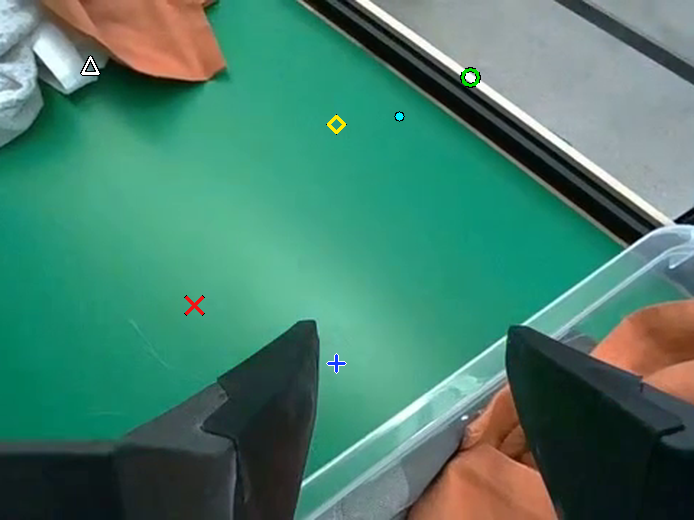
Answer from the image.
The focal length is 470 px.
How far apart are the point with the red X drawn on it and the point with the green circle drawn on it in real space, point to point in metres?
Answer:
0.304 m
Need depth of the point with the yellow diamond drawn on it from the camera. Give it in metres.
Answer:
0.405 m
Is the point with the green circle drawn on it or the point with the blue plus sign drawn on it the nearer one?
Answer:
The point with the blue plus sign drawn on it
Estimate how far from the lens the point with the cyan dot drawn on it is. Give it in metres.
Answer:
0.411 m
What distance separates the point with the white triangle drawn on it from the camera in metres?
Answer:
0.410 m
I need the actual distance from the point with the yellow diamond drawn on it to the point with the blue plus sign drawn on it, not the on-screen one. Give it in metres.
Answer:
0.203 m
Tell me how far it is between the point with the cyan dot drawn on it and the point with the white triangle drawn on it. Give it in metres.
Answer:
0.268 m
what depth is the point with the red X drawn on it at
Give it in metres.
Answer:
0.343 m
